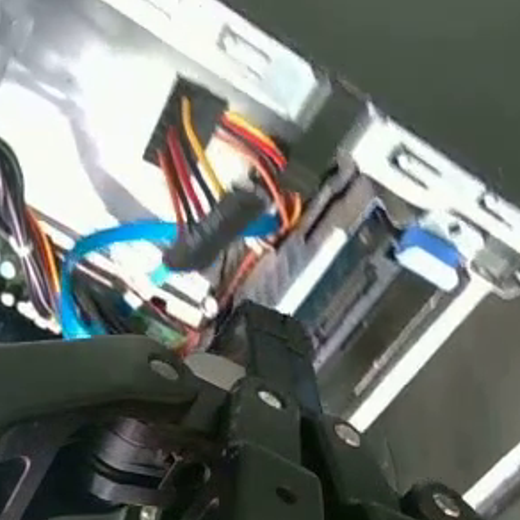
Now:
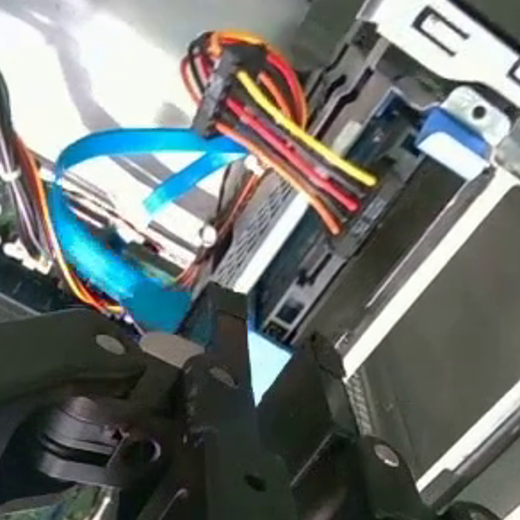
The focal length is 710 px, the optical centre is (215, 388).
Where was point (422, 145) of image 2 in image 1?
[401, 256]
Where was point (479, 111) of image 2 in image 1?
[454, 228]
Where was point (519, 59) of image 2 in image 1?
[487, 190]
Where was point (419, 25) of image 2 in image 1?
[394, 160]
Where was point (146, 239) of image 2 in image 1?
[154, 299]
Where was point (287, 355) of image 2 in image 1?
hidden
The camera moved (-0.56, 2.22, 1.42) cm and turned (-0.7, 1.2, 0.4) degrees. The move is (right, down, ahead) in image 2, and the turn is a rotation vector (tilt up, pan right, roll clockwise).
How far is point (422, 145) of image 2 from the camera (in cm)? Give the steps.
Match in image 1: (401, 256)
Lens distortion: small
With the camera's turn undone = (401, 256) rotated by (0.7, -1.2, -0.4) degrees = (385, 246)
Parallax in y = 246 − 145 = 101 px
Pixels from centre = 246 − 388 = -142 px
Depth = (focal length × move down − pixels from centre × move ahead) ÷ parallax = (710 × 2.22 − (-142) × 1.42) ÷ 101 = (1576.2 − (-201.64)) ÷ 101 = 1777.84 ÷ 101 = 17.6 cm
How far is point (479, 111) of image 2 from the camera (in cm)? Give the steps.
Match in image 1: (454, 228)
Lens distortion: small
With the camera's turn undone = (454, 228) rotated by (0.7, -1.2, -0.4) degrees = (437, 218)
Parallax in y = 218 − 111 = 107 px
Pixels from centre = 218 − 388 = -170 px
Depth = (focal length × move down − pixels from centre × move ahead) ÷ parallax = (710 × 2.22 − (-170) × 1.42) ÷ 107 = (1576.2 − (-241.4)) ÷ 107 = 1817.6 ÷ 107 = 17.0 cm
